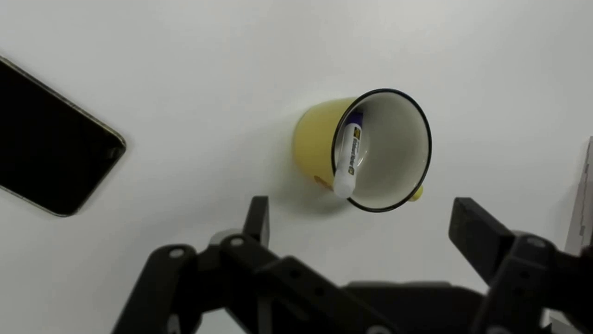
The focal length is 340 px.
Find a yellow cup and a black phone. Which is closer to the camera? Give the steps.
Yellow cup: at (396, 139), depth: about 30.7 cm
Black phone: at (62, 150), depth: about 24.3 cm
Comparison: 24.3 < 30.7
Closer to the camera: black phone
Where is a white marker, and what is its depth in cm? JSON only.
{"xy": [346, 166], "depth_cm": 23.7}
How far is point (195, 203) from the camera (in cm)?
29.4
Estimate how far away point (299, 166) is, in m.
0.326
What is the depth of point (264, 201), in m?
0.147
